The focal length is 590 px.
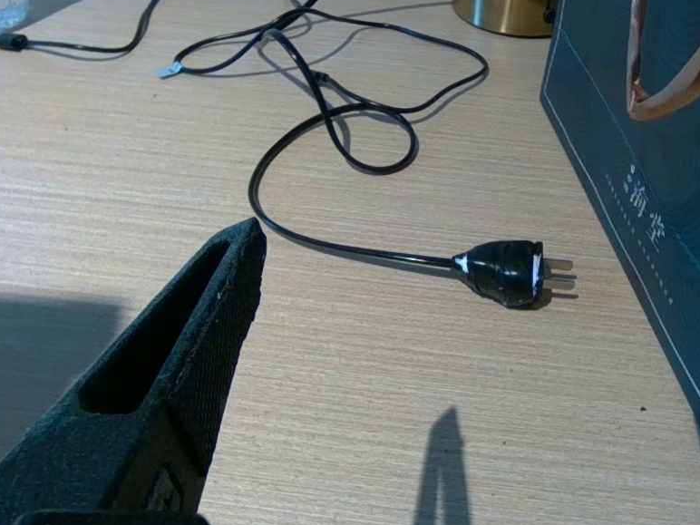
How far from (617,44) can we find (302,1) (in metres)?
0.329

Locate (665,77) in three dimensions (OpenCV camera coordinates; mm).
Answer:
(137, -81, 235)

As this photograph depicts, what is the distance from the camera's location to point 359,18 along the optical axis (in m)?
0.507

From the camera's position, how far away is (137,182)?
36.9cm

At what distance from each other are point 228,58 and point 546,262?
0.305 meters

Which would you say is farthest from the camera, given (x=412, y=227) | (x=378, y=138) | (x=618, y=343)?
(x=378, y=138)

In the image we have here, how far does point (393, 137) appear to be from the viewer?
39.1 centimetres

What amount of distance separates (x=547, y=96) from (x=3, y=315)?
34.3cm

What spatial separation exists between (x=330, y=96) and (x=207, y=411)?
361 millimetres

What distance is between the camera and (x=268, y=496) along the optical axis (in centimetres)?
23.3

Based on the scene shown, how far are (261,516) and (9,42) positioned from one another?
42.3 centimetres

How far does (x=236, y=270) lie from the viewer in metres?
0.105

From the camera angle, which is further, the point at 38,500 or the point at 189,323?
the point at 189,323

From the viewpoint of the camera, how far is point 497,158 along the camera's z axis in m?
0.372

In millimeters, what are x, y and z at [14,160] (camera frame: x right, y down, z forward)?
(-201, -62, 391)

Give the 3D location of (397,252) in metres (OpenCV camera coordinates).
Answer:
(0.026, -0.005, 0.305)

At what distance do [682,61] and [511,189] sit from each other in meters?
0.139

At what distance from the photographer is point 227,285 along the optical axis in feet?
0.335

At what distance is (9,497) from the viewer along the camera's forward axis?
7.0 centimetres

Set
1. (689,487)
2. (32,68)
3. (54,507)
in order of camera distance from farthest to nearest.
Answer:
1. (32,68)
2. (689,487)
3. (54,507)

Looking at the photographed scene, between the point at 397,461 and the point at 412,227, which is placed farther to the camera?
the point at 412,227

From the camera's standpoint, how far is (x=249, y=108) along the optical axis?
0.420 meters

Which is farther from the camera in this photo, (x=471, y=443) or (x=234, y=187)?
(x=234, y=187)
